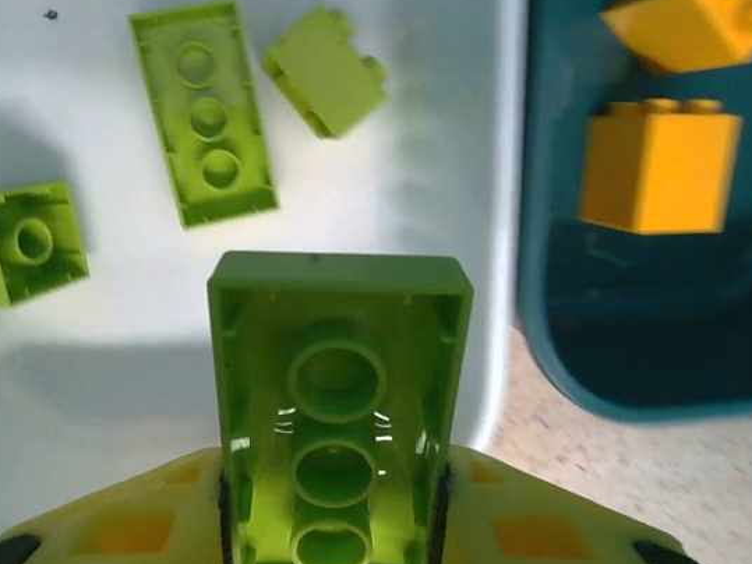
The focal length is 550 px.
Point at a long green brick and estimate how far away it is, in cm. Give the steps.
Pixel: (193, 57)
Edge pixels: (182, 9), (227, 216)
Span in the image = √((227 - 182)² + (216 - 9)²) = 212 px
Actual span ≈ 6.2 cm
Distance = focal length · actual span / span in the image = 550 · 6.2 / 212 = 16.1 cm
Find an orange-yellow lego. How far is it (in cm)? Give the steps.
Pixel: (662, 154)
Edge pixels: (653, 233), (667, 100)
Span in the image = √((667 - 653)² + (233 - 100)²) = 134 px
Actual span ≈ 4.4 cm
Distance = focal length · actual span / span in the image = 550 · 4.4 / 134 = 18.1 cm
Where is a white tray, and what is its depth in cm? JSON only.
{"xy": [16, 412], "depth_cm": 17.9}
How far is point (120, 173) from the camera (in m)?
0.177
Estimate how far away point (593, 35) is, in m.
0.193
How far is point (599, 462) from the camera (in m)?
0.244
